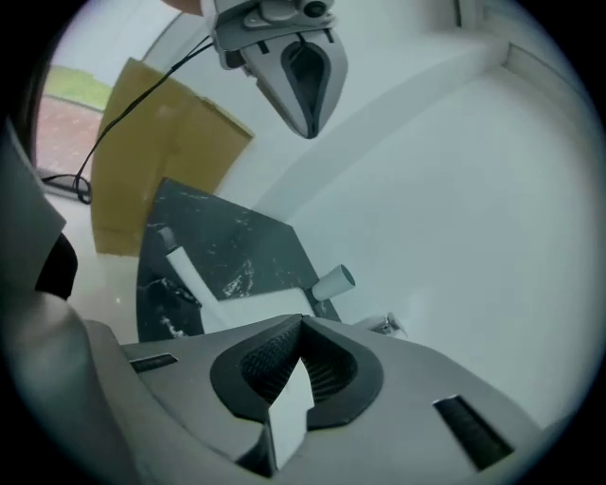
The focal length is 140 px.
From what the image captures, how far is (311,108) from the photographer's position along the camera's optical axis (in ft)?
0.325

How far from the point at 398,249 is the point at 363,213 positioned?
194 millimetres

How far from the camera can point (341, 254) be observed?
1.909ft

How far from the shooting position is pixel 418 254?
0.428 meters

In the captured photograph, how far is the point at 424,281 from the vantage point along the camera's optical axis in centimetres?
40.4

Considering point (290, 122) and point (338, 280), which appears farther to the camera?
point (338, 280)

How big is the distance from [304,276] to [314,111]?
0.507 meters

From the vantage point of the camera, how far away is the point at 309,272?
23.02 inches

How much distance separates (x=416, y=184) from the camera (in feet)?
1.444

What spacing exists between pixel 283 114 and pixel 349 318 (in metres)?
0.642

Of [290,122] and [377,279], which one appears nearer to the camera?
[290,122]

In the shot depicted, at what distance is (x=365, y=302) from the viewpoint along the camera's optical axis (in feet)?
1.667

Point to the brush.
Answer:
[185,269]

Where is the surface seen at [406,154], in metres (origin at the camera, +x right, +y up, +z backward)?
(0.418, 0.351, -0.457)

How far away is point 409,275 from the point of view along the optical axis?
17.21 inches

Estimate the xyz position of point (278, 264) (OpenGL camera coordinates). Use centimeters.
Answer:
(-8.3, -7.9, -46.5)

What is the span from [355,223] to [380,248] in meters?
0.141

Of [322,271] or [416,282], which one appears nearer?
[416,282]
